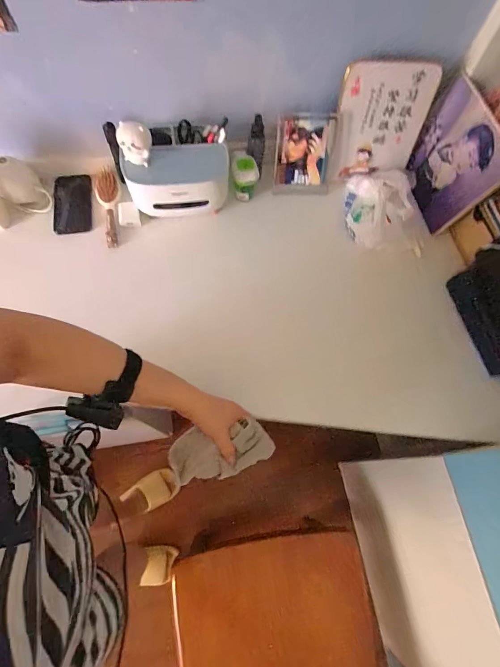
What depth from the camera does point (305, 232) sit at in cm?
82.7

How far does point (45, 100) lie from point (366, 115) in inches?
25.09

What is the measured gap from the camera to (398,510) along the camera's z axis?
3.821ft

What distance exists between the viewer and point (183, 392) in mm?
491

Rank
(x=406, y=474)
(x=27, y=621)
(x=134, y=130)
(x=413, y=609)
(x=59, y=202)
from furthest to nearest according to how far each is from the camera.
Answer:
(x=406, y=474), (x=413, y=609), (x=59, y=202), (x=134, y=130), (x=27, y=621)

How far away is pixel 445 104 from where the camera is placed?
72.5cm

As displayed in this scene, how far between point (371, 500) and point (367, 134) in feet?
3.655

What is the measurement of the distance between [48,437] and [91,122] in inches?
26.18

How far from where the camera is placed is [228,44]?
2.296ft

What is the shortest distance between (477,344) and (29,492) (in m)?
0.781

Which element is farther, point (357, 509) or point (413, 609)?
point (357, 509)

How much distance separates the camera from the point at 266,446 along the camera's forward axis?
52.3 cm

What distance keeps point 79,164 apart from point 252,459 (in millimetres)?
723

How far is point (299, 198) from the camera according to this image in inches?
32.15

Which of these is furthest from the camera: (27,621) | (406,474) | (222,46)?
(406,474)

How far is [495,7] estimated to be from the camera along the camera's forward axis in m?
0.626

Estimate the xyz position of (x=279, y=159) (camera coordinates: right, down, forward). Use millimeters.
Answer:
(64, -377, 771)

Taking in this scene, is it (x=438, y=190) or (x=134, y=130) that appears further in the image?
(x=438, y=190)

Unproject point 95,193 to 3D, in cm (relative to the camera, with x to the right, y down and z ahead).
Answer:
(-33.3, -30.2, 76.7)

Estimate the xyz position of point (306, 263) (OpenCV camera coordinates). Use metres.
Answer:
(0.137, -0.168, 0.859)

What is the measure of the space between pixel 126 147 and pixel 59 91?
214 millimetres

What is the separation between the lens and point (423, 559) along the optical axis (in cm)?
105.5
